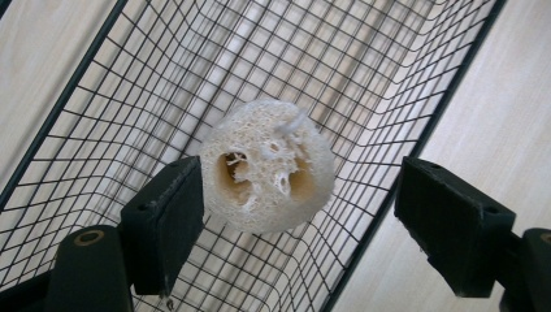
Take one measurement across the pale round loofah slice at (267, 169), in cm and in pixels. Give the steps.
True size ~ 6.0 cm
Edge pixels: (259, 99), (276, 232)
Size in pixels = sqrt((276 - 259)**2 + (232 - 99)**2) = 134 px
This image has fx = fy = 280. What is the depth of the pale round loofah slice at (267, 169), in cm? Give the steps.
Depth = focal length * true size / size in pixels = 280 * 6.0 / 134 = 12.5 cm
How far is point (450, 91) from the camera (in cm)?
12.3
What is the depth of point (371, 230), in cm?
12.3
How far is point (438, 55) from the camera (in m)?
0.20
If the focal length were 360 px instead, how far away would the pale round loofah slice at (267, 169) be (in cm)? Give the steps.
Depth = focal length * true size / size in pixels = 360 * 6.0 / 134 = 16.1 cm
